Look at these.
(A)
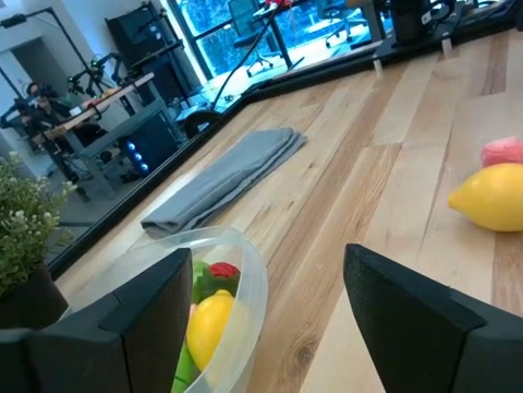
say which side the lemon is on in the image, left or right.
right

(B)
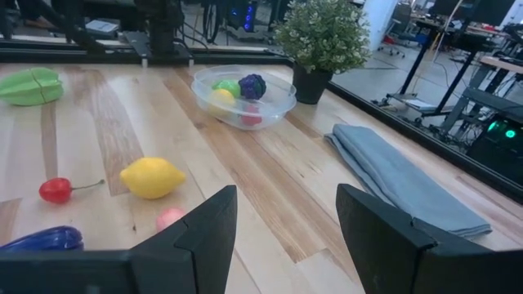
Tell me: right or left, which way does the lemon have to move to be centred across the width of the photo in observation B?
right

